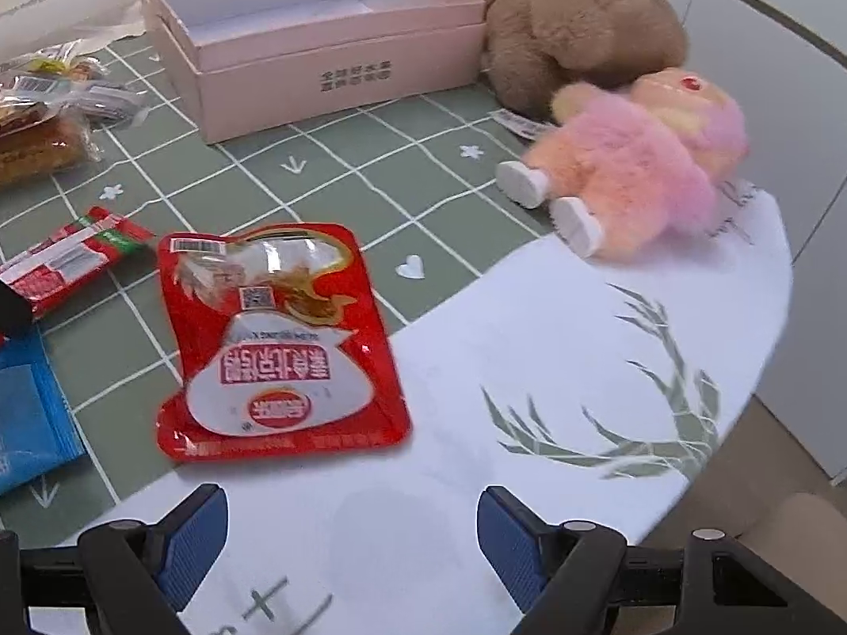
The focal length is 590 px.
The arm must reach the brown plush toy at [562, 20], starting from the red packet at [288, 367]; which direction across the image is that, left or right? right
Packing a shelf left to right in the order shown in the photo, does the red packet at [288, 367] go in before or after the brown plush toy at [562, 20]? before
Viewed upside down, would the red packet at [288, 367] look lower in the photo than the brown plush toy at [562, 20]? no
